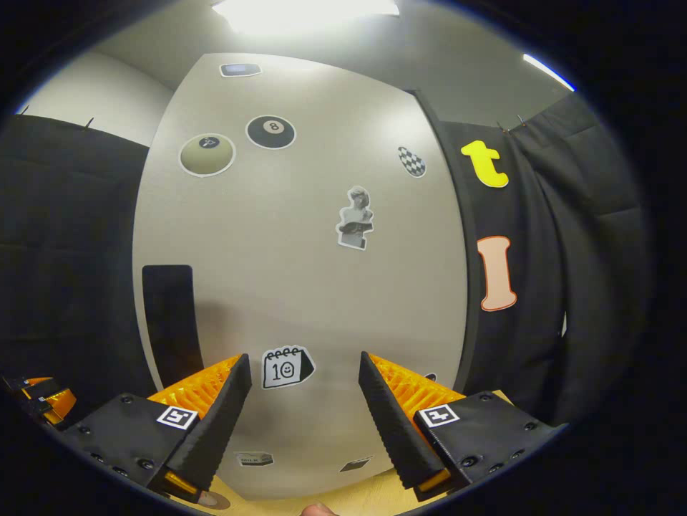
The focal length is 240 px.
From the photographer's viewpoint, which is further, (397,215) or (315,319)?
(397,215)

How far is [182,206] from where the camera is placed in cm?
12.8

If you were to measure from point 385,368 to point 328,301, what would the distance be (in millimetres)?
76

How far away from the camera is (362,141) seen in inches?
8.65

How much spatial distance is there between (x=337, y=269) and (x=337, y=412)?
155mm

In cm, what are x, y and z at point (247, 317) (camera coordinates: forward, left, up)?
(14.5, 6.5, -4.7)

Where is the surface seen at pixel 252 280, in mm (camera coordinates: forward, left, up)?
(150, 63, -18)

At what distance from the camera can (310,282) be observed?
6.80 inches

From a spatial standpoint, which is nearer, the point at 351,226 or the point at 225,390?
the point at 225,390

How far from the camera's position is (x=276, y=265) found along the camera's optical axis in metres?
0.160

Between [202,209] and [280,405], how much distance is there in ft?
0.609

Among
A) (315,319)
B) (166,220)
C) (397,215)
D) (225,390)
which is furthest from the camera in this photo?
(397,215)

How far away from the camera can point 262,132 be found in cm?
16.6

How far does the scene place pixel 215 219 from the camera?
14.0 cm

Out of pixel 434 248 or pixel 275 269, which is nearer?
pixel 275 269

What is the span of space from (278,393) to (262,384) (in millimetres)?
17

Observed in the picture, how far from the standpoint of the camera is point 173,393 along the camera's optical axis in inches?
2.67

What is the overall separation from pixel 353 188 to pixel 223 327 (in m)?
0.171

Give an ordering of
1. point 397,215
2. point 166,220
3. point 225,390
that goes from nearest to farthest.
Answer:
1. point 225,390
2. point 166,220
3. point 397,215

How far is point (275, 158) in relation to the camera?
6.68 inches

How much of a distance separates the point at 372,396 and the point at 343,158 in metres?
0.220

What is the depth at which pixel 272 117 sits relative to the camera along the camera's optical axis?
172mm

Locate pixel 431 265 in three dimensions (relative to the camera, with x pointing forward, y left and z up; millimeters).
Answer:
(241, -97, -9)
